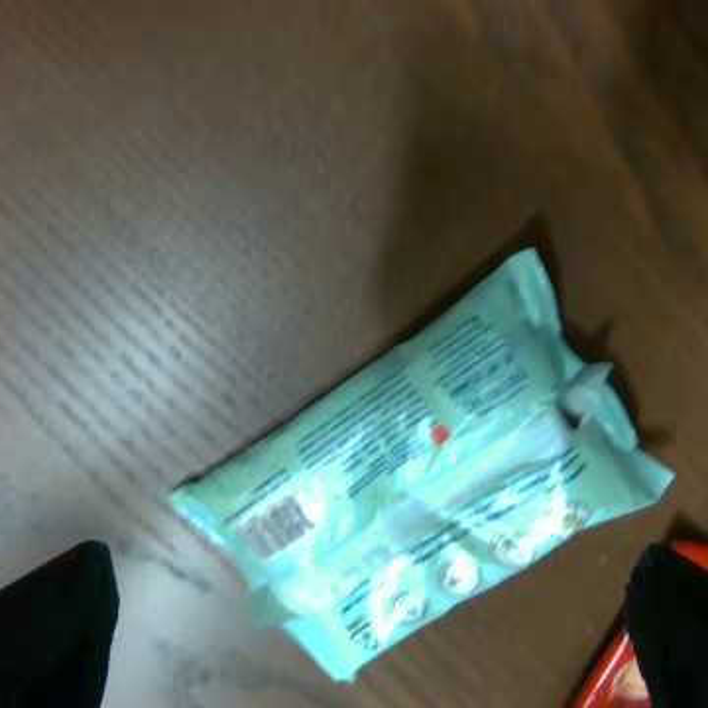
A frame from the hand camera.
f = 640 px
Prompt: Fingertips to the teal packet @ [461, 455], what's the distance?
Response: The distance separating the teal packet @ [461, 455] from the fingertips is 0.093m.

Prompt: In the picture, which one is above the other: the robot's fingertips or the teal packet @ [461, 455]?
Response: In the picture, the teal packet @ [461, 455] is above the robot's fingertips.

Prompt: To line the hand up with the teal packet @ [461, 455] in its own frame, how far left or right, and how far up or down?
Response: The in-plane displacement from the gripper axis to the teal packet @ [461, 455] amounts to 0.028m to the right and 0.035m down.

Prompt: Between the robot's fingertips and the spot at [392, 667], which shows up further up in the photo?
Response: The robot's fingertips are further up in the photo.

